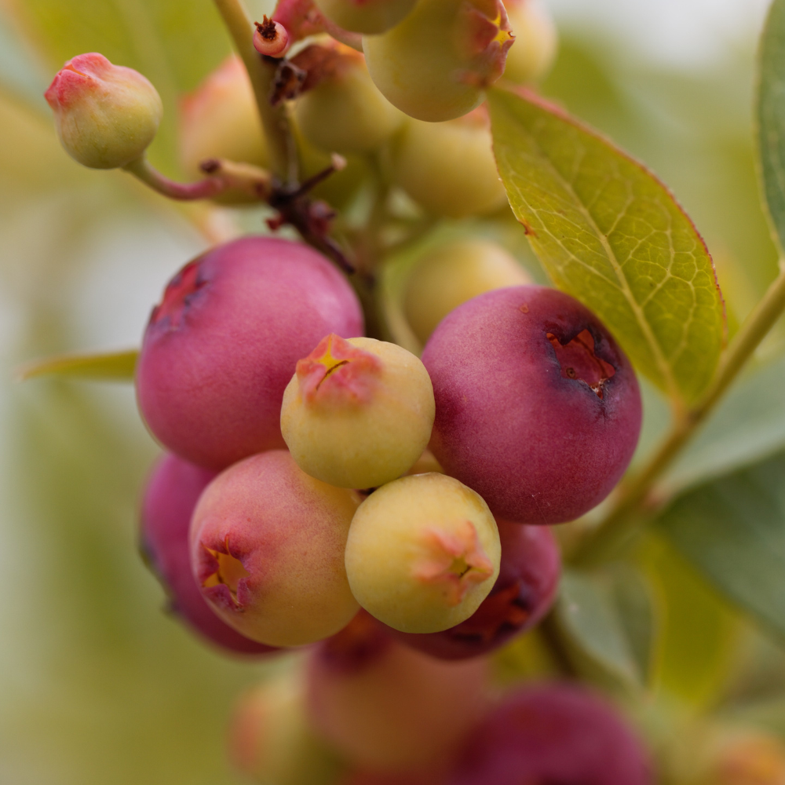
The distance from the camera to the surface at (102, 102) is 79 mm.
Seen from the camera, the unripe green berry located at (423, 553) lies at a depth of 74 mm.
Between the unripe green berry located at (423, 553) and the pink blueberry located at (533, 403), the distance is 11 mm.
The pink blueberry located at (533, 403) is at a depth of 78 mm.
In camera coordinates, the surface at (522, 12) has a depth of 101 mm.
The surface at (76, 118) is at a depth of 79 mm.
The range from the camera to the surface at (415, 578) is 73 mm.
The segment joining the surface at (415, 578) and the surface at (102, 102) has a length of 32 mm.
